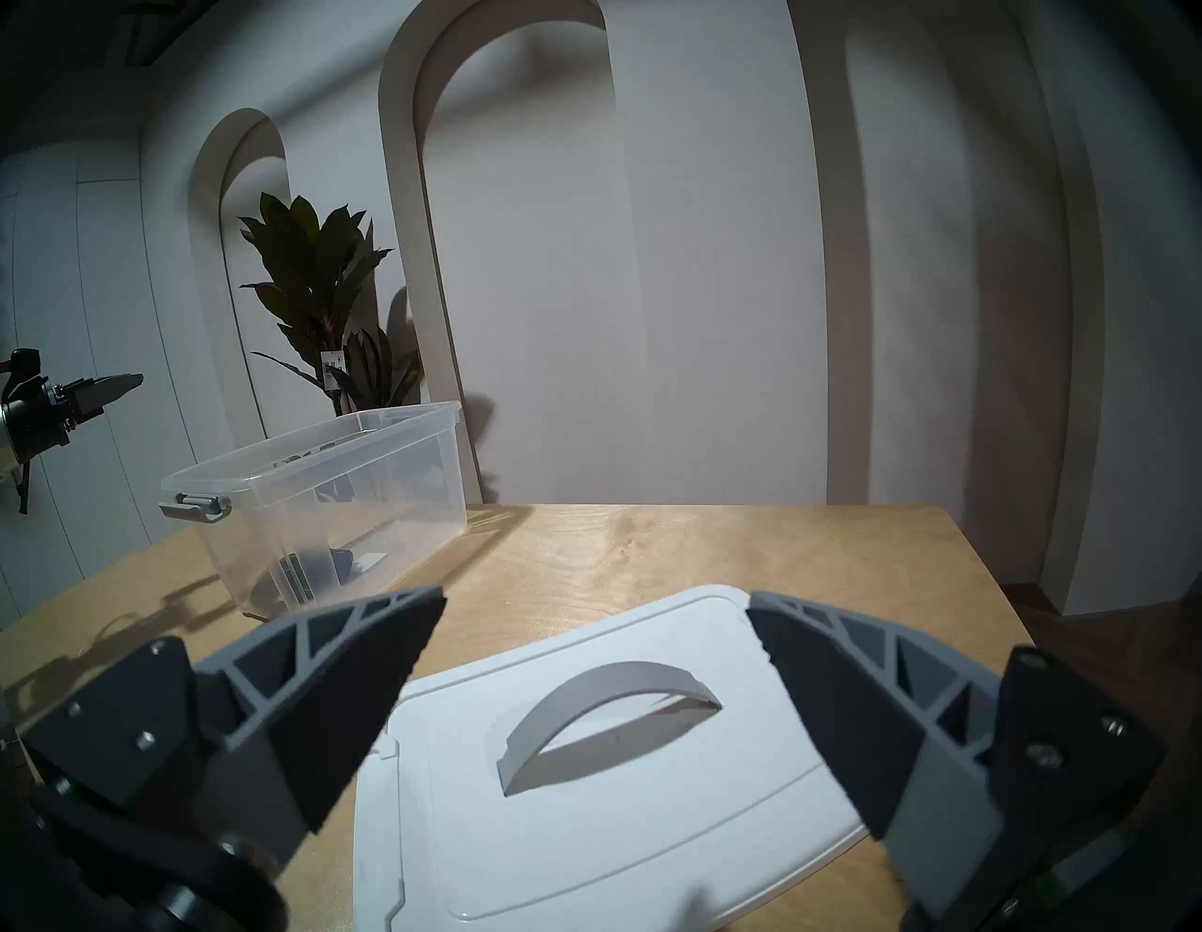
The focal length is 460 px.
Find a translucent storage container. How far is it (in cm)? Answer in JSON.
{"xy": [323, 512], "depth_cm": 38.1}
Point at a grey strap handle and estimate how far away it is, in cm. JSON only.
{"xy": [632, 678], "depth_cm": 23.0}
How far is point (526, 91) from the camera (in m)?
1.357
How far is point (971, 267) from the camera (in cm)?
113.5
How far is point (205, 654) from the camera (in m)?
0.377
